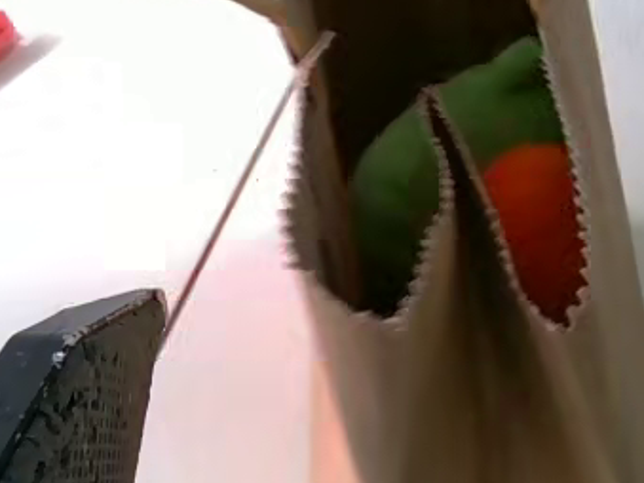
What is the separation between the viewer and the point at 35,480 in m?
0.064

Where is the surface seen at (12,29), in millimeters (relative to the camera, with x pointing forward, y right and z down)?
(433, -175, -120)

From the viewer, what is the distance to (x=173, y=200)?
1.014 ft

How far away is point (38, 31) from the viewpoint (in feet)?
1.461

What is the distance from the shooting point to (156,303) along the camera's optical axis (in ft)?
0.325

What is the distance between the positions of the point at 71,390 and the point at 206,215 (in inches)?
9.07

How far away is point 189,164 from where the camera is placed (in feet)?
1.073

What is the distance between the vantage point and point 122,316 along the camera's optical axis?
87 millimetres

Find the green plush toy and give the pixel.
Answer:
(409,175)

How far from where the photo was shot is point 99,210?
309 mm

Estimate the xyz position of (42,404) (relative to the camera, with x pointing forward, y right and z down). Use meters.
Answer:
(0.066, -0.025, 0.014)

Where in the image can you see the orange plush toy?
(534, 212)

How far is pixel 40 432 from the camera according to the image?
0.065 meters
